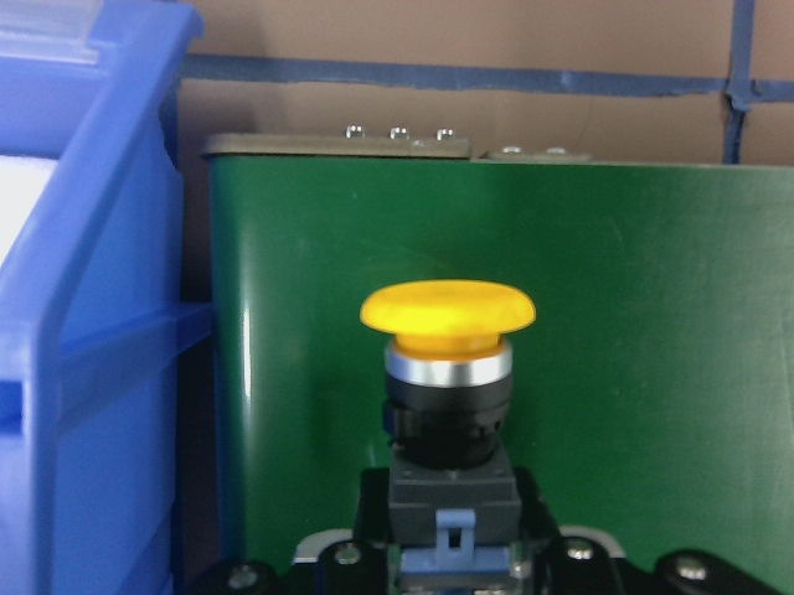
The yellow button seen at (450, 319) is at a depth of 12.1 cm.
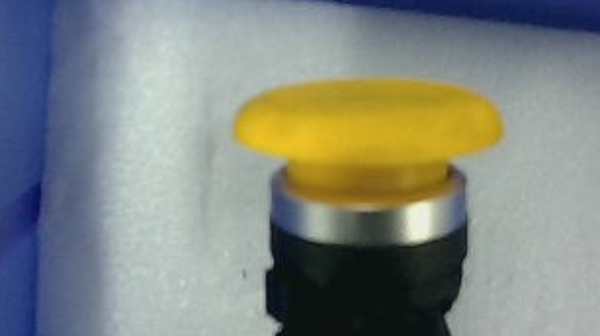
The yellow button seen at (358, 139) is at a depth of 12.5 cm.
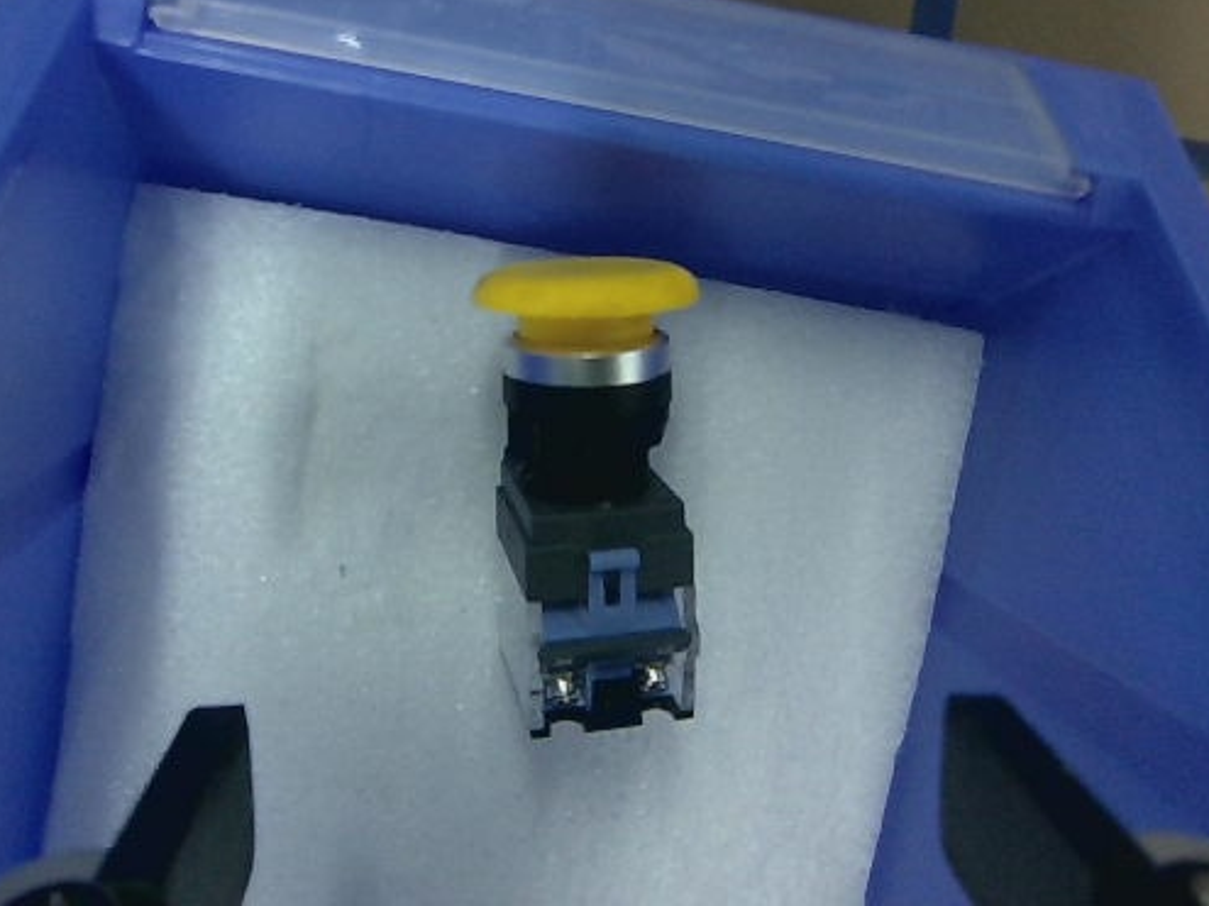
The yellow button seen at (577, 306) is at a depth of 18.5 cm.
